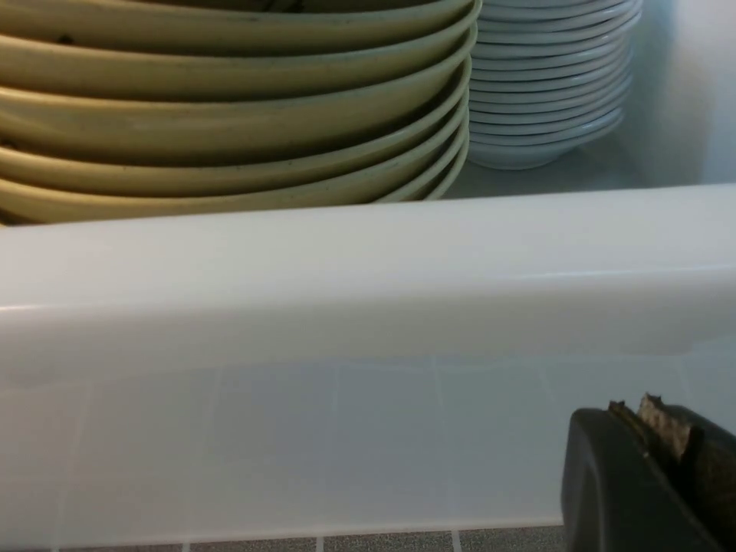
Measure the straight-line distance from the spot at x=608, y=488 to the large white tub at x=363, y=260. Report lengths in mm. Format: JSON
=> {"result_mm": 58}
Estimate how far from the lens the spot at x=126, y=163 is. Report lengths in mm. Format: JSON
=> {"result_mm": 200}
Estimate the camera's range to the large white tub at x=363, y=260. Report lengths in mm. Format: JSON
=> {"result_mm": 128}
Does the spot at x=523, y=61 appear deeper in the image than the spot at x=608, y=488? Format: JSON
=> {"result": true}
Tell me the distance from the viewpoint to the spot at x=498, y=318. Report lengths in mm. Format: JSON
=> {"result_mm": 127}
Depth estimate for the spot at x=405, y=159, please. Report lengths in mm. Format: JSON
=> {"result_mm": 232}
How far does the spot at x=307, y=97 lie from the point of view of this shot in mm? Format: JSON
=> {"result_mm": 196}
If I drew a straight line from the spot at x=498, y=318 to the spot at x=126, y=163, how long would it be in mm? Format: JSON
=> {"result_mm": 125}
